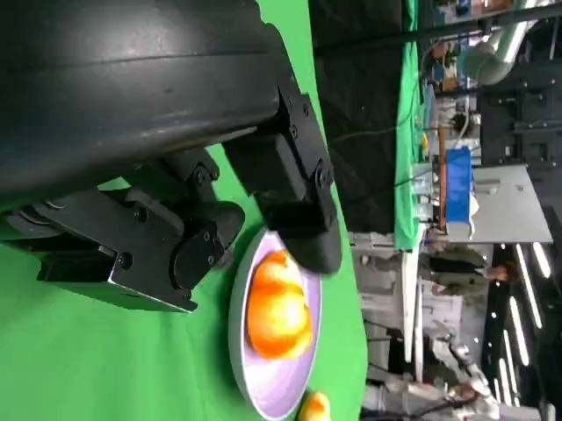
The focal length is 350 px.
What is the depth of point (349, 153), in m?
1.015
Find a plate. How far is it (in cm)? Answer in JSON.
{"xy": [272, 385], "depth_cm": 34.4}
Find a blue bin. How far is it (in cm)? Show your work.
Location: (459, 162)
Endpoints: (457, 221), (459, 148)
Size in the image = √((459 − 457)² + (221 − 148)²) = 73 px
Actual size ≈ 23.7 cm
Depth = focal length × actual size ÷ size in the image = 350 × 23.7 ÷ 73 = 113.6 cm
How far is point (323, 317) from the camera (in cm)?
52.0
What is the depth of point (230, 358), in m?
0.267
